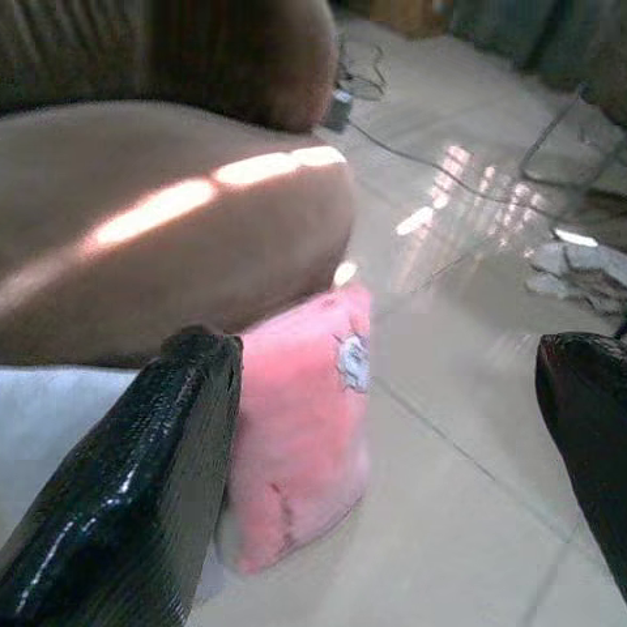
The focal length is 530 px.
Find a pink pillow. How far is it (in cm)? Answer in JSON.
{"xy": [301, 457], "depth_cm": 70.7}
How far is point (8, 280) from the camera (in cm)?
55.9
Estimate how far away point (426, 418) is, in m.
1.07
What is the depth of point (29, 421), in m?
0.48
